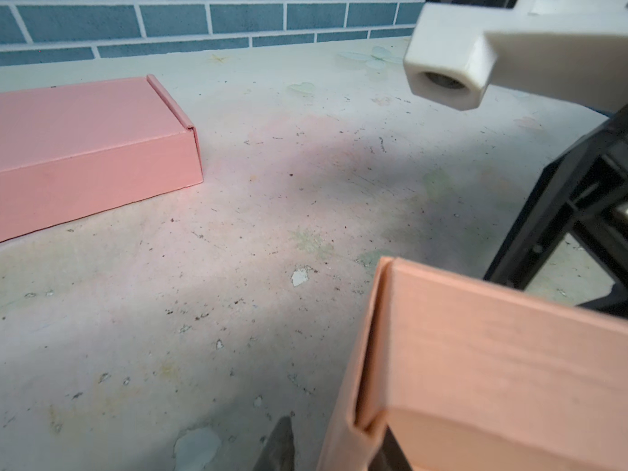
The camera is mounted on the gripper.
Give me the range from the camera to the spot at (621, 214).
around 8cm
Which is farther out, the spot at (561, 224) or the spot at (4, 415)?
the spot at (4, 415)
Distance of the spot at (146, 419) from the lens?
around 14cm
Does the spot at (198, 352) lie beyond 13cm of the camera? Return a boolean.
true
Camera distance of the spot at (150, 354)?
around 16cm
